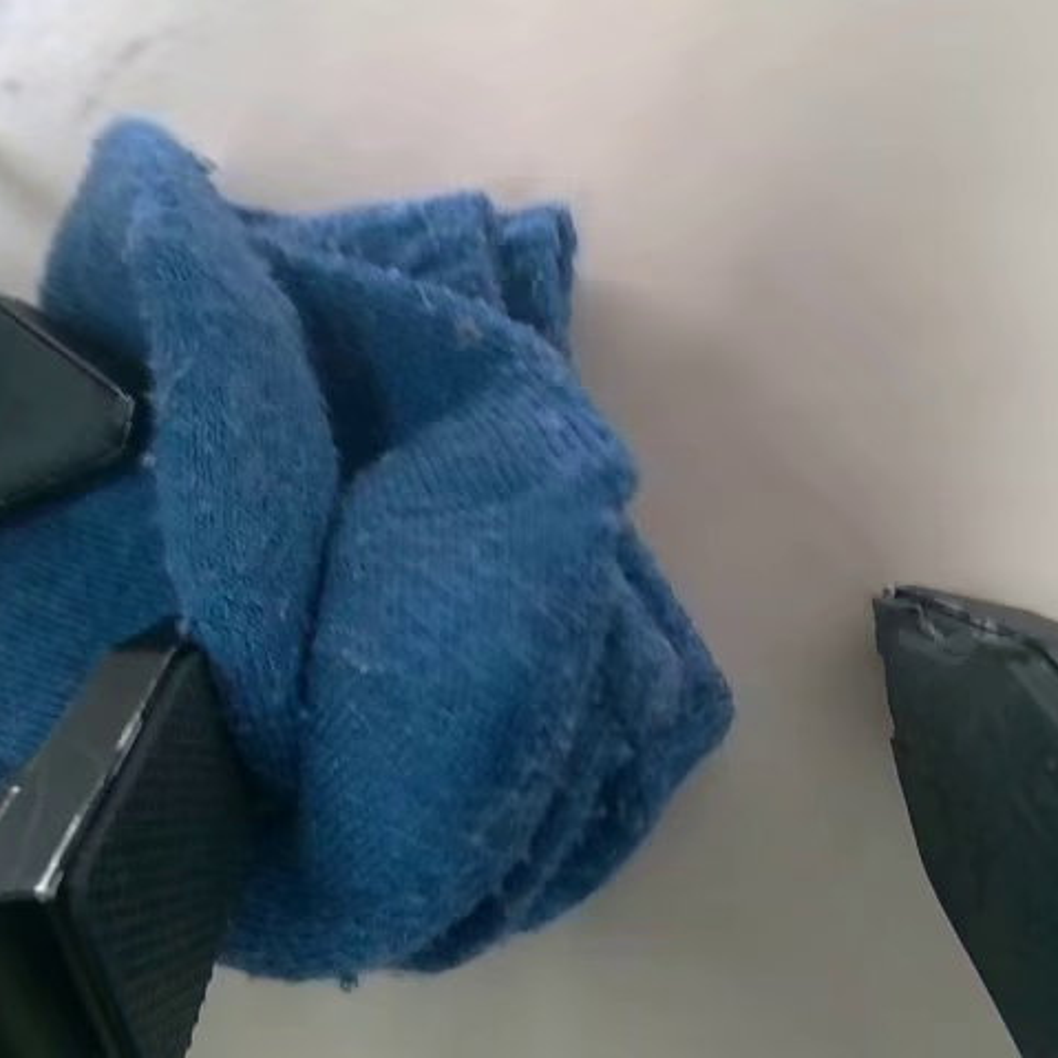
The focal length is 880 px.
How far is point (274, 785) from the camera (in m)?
0.082
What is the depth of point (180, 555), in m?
0.081
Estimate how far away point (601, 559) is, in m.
0.080
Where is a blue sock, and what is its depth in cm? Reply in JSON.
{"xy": [403, 597], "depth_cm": 8.0}
